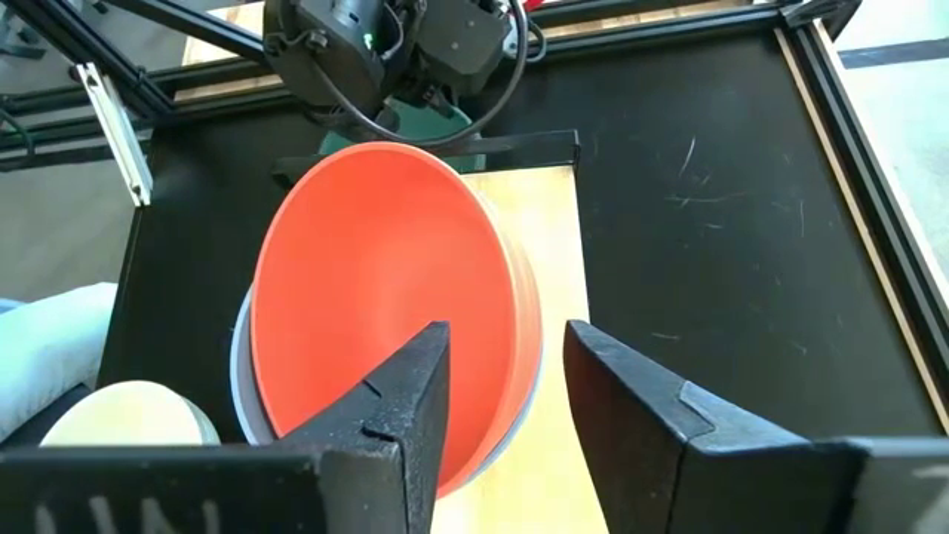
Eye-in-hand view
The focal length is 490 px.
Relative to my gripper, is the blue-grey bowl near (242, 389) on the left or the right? left
